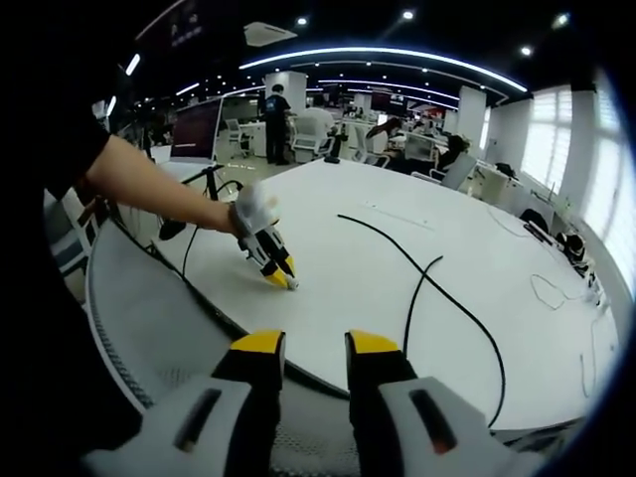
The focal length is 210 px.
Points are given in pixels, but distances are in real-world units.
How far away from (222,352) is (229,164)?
4.390 m

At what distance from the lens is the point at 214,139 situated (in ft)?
1.917

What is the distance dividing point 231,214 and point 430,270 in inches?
17.92

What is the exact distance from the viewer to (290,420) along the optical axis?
199 mm

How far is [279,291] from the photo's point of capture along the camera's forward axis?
0.397m

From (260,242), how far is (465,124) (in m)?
5.326

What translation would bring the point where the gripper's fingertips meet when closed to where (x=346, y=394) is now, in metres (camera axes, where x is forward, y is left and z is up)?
(0.114, -0.036, -0.156)

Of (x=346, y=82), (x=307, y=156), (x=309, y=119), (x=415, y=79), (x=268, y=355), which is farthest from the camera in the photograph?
(x=346, y=82)

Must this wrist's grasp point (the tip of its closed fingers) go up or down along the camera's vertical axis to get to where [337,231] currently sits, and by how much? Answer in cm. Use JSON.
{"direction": "up", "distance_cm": 9.0}

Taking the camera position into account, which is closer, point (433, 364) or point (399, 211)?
point (433, 364)

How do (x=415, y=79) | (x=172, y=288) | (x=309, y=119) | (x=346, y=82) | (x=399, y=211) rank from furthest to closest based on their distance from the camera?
(x=346, y=82)
(x=415, y=79)
(x=309, y=119)
(x=399, y=211)
(x=172, y=288)

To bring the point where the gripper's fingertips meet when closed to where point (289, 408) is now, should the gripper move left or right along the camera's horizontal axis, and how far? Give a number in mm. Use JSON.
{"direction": "left", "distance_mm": 43}

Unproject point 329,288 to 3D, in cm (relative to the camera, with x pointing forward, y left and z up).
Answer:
(40.9, -2.2, -9.4)

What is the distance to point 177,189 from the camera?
26.8 cm

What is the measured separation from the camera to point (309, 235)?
560mm

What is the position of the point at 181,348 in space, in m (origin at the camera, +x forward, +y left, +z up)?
(0.266, 0.232, -0.182)

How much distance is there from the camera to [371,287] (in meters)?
0.414

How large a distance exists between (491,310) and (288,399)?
18.13 inches

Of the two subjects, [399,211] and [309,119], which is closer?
[399,211]

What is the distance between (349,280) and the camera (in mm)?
429

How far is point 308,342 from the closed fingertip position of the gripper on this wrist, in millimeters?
212

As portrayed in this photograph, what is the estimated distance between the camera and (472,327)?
316 mm

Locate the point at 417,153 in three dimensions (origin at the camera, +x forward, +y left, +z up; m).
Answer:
(2.500, -1.383, 1.218)

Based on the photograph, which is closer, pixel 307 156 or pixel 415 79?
pixel 307 156

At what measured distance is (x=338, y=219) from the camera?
637mm

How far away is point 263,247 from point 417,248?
1.313 ft

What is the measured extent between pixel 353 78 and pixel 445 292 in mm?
6141
